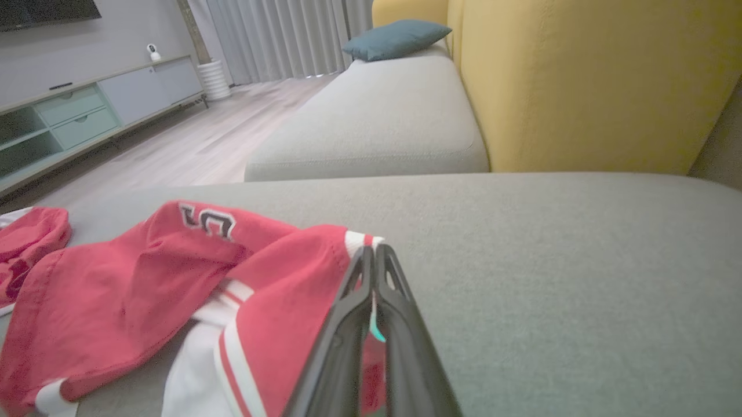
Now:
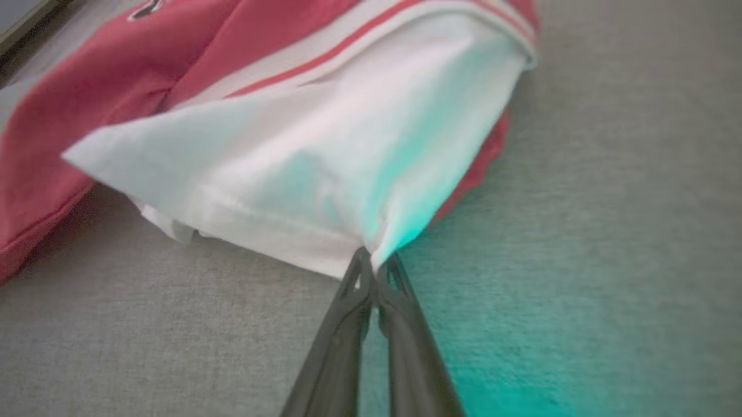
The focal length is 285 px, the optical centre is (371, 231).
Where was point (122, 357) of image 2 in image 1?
out of view
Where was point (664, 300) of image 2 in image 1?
out of view
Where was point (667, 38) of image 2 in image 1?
[624, 304]
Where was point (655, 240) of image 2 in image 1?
out of view
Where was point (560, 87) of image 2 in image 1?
[542, 331]
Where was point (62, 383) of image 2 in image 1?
out of view
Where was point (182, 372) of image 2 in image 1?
out of view
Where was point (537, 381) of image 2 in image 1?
out of view
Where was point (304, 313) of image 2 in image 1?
out of view
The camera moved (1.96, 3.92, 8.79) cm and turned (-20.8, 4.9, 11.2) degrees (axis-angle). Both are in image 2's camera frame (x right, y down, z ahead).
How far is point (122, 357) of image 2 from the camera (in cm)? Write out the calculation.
In image 1: out of view, so can't triangulate
Depth by eye: about 11.7 cm
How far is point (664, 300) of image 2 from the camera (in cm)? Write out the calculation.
In image 1: out of view, so can't triangulate
Depth by eye: about 8.9 cm
